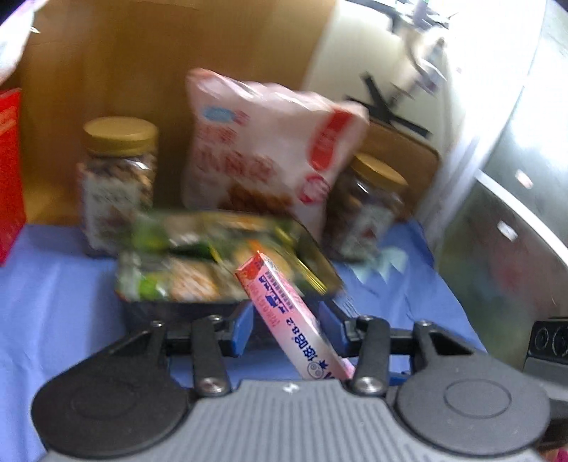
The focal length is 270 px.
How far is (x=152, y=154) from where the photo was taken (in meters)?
0.253

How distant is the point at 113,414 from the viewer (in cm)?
4.2

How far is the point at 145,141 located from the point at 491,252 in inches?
25.01

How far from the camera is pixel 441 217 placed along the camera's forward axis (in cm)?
55.0

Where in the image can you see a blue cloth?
(57,302)

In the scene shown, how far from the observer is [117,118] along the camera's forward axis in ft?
0.800

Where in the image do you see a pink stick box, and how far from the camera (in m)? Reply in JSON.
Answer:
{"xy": [289, 316], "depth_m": 0.134}

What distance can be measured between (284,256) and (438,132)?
0.438 m

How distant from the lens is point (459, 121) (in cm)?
46.4

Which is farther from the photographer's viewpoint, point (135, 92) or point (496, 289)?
point (496, 289)

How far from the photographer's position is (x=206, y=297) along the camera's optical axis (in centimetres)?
18.5

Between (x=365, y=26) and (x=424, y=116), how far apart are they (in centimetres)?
22.0

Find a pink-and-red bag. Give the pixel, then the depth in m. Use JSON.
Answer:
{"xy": [270, 156], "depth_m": 0.298}

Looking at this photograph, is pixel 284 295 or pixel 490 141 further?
pixel 490 141

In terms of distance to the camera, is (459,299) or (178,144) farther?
(459,299)

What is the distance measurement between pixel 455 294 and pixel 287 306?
21.90 inches

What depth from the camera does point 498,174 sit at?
16.64 inches

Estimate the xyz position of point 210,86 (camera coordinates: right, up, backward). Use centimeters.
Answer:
(-9.1, 17.8, -25.2)

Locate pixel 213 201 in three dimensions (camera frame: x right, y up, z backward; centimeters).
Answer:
(-9.6, 5.3, -31.5)

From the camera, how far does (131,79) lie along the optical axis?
22.9cm

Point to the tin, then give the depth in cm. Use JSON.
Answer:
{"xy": [227, 263], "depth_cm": 27.0}
